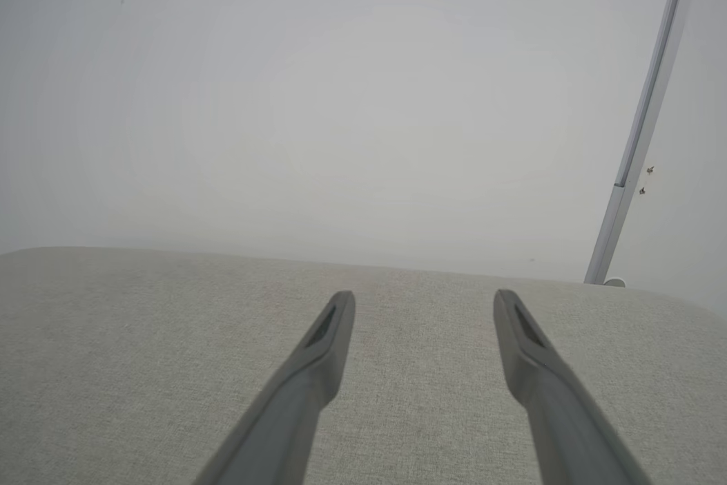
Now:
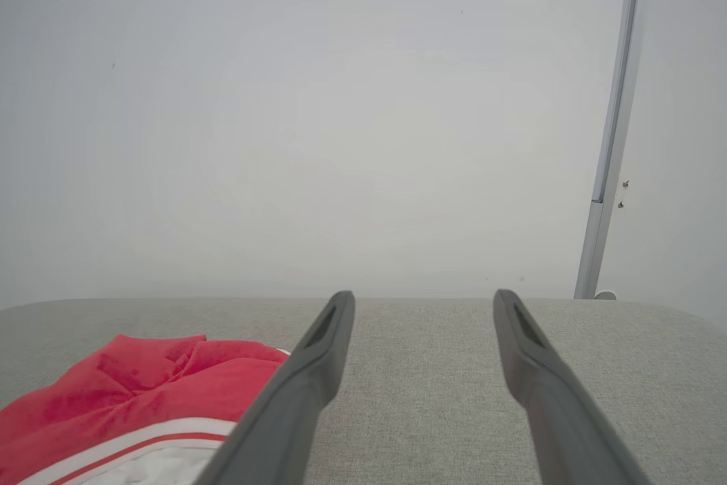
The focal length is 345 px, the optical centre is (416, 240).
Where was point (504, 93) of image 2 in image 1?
[535, 62]
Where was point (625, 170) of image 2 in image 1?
[651, 157]
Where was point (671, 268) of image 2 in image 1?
[683, 260]
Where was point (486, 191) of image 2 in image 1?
[505, 166]
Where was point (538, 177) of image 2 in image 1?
[560, 156]
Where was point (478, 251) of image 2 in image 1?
[490, 228]
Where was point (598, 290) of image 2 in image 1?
[608, 276]
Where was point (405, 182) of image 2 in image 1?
[422, 150]
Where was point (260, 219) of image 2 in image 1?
[270, 177]
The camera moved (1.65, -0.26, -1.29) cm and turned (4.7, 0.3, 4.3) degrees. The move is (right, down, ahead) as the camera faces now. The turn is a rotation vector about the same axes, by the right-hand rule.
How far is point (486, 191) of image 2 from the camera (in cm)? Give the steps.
Match in image 1: (505, 166)
Lens distortion: small
Without the rotation = (505, 166) rotated by (-4.7, -0.3, -4.3) degrees = (497, 189)
Disparity in x = 497 - 486 = 11 px
Pixels from centre = 497 - 416 = 81 px
Depth = (focal length * move right - pixels from centre * move ahead) / disparity = (345 * 1.65 - 81 * (-1.29)) / 11 = (569.25 - (-104.49)) / 11 = 673.74 / 11 = 61.2 cm
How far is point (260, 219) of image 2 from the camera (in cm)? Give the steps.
Match in image 1: (270, 177)
Lens distortion: small
Without the rotation = (270, 177) rotated by (-4.7, -0.3, -4.3) degrees = (266, 217)
Disparity in x = 266 - 260 = 6 px, too small to triangulate
Estimated depth ≈ 61.8 cm
